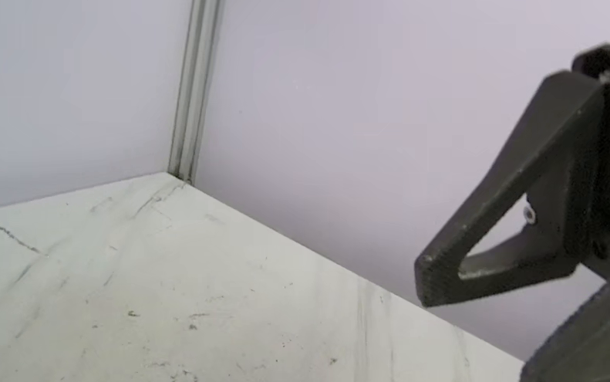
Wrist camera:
Q1. Determine the additional camera distance of the spot at pixel 281,21 over the spot at pixel 326,299.
A1. About 14.8cm.

Q2. How far back from the lens is the spot at pixel 224,85?
A2. I'd estimate 87.7cm.

Q3. Tell me the distance from the camera to the spot at pixel 458,133.
A3. Maybe 70.2cm.

Q4. In this picture, how far from the camera is the spot at pixel 207,23?
A4. 85.1cm from the camera.

Q5. Please estimate how far the spot at pixel 458,133 lies from the spot at pixel 281,21.
A5. My estimate is 29.9cm.

Q6. Distance from the spot at pixel 308,86 to the spot at pixel 165,109?
A6. Roughly 22.5cm.

